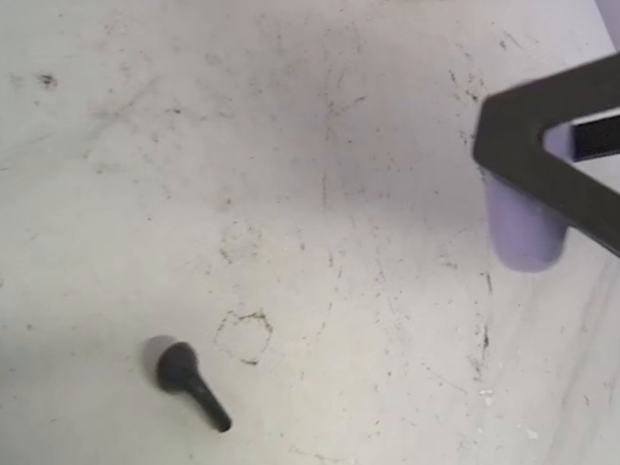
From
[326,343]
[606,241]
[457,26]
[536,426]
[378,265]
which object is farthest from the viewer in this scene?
[457,26]

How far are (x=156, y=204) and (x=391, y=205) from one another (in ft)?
0.418

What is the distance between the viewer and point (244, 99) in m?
0.267

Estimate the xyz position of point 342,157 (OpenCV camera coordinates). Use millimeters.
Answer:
(17, -34, 292)

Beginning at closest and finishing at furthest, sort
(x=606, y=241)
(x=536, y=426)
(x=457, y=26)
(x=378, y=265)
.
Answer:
(x=606, y=241) → (x=378, y=265) → (x=536, y=426) → (x=457, y=26)

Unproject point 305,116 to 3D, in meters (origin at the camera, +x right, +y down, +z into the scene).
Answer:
(-0.001, -0.051, 0.287)

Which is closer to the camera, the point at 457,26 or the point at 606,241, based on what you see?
the point at 606,241

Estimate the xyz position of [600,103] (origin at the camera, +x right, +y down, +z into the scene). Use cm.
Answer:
(6.3, -2.6, 12.5)

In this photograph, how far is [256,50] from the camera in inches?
11.22

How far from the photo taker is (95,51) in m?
0.231

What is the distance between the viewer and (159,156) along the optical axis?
229mm

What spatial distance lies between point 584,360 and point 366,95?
208mm

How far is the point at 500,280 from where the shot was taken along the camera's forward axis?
334mm

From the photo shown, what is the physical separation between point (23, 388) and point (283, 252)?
11.0 centimetres

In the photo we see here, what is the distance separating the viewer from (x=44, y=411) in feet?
0.555

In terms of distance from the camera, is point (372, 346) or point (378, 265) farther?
point (378, 265)

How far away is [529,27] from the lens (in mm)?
505

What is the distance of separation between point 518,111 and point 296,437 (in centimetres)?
13.6

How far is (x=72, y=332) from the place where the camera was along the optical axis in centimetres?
18.3

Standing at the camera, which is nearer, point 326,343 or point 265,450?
point 265,450

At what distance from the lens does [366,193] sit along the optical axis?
293 millimetres

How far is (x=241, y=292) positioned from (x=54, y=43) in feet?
0.351

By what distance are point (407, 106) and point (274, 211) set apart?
132mm
